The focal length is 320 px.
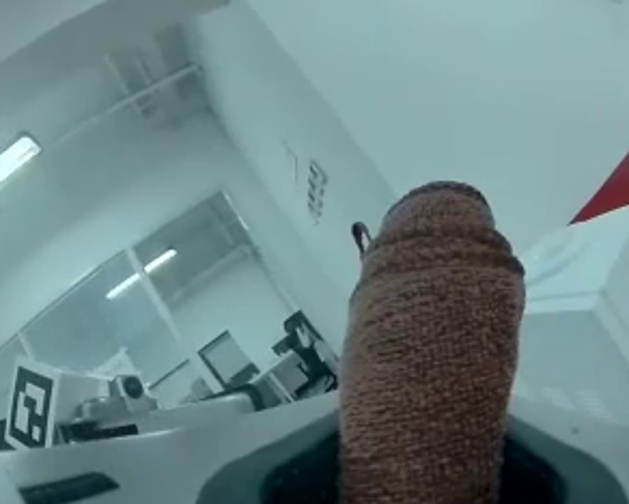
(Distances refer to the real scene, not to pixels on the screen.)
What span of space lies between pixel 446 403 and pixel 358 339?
0.085 ft

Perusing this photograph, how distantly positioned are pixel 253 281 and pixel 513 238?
5528mm

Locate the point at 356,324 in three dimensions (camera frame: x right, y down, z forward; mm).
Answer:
(10, 18, 81)

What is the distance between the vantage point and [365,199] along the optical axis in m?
1.031

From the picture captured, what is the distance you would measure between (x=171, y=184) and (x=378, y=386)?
3074 millimetres

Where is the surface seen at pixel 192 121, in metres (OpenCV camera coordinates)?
(-1.156, -1.154, 2.940)

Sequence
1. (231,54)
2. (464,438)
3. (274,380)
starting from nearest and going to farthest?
(464,438), (231,54), (274,380)

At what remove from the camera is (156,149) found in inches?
112.66

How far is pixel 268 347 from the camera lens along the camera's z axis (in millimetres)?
5875

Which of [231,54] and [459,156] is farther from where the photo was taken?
[231,54]

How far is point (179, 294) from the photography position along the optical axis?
5935 mm

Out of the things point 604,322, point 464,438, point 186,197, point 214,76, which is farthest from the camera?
point 186,197

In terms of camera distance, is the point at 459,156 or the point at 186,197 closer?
the point at 459,156

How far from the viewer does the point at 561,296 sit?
1.214 ft

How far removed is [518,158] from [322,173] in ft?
2.361

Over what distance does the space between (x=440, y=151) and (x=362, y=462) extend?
0.914 meters

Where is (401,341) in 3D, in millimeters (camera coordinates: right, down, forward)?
(18, 20, 69)

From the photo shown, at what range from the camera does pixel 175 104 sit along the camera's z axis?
2.916 meters

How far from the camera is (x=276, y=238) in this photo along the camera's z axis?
2.741m

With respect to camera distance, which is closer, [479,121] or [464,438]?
[464,438]

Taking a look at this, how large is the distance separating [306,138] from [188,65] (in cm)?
175.5

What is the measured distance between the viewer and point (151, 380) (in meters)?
2.539

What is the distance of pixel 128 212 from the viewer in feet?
9.002
